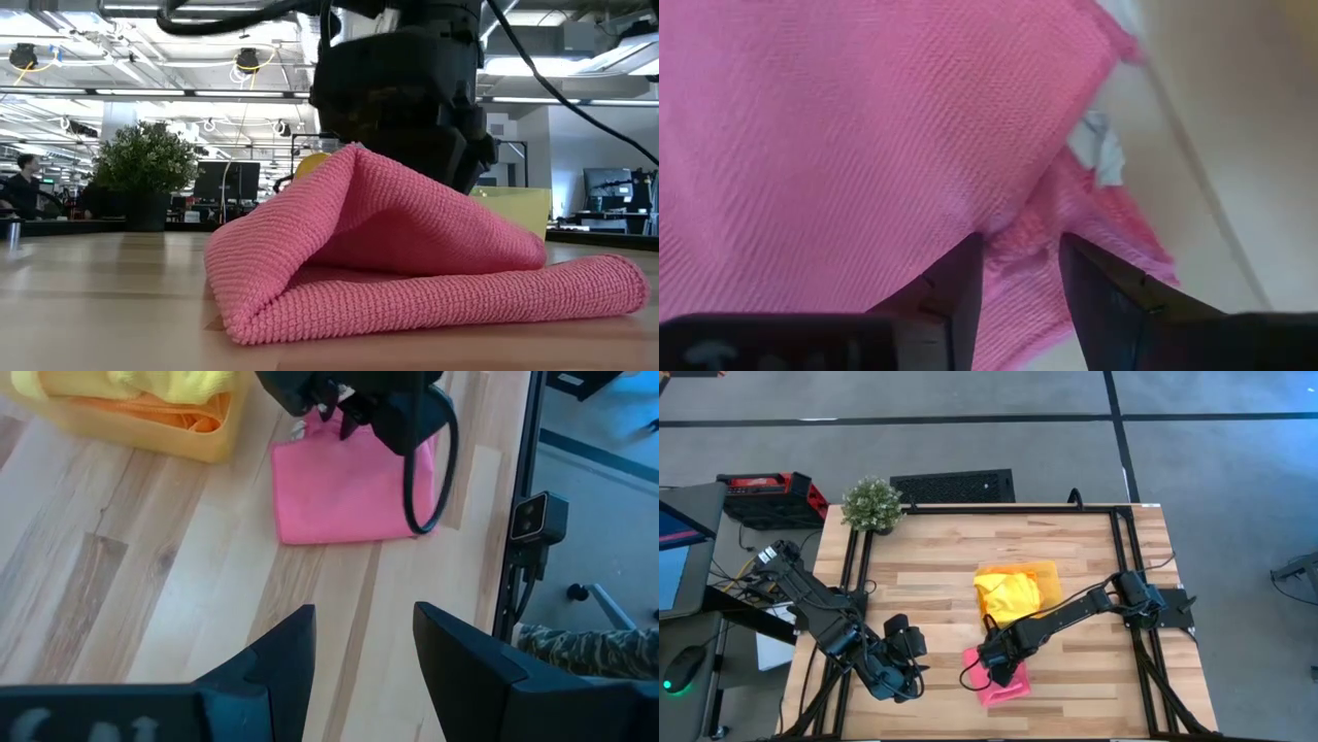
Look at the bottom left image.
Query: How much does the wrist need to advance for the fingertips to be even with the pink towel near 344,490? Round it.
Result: 0.25 meters.
